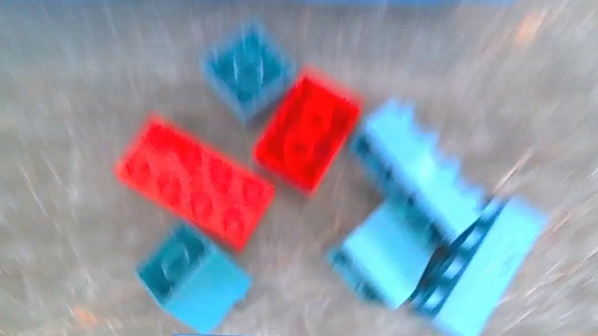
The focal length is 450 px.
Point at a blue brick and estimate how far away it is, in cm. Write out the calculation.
Pixel: (190, 276)
Endpoints: (158, 247), (227, 312)
Span in the image = √((227 - 158)² + (312 - 247)²) = 95 px
Real span ≈ 4.1 cm
Depth = focal length × real span / span in the image = 450 × 4.1 / 95 = 19.4 cm
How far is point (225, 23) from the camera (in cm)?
23.0
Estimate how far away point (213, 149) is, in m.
0.219
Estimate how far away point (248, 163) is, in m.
0.219
